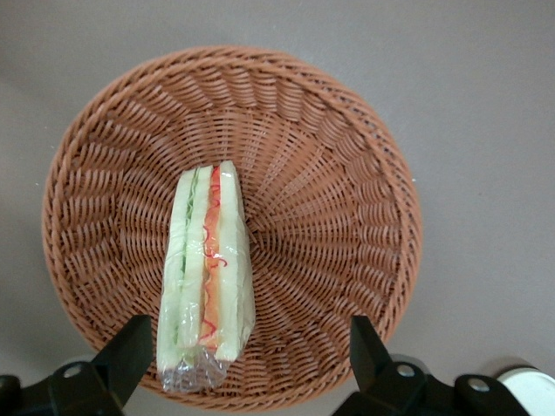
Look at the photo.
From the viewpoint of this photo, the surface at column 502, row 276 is 314 mm away.
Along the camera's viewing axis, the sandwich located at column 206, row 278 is 218 mm out.
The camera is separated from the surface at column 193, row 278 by 217 mm.
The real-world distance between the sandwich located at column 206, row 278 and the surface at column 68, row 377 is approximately 119 mm.
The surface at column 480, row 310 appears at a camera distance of 321 mm.
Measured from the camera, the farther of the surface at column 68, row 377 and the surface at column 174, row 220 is the surface at column 174, row 220.
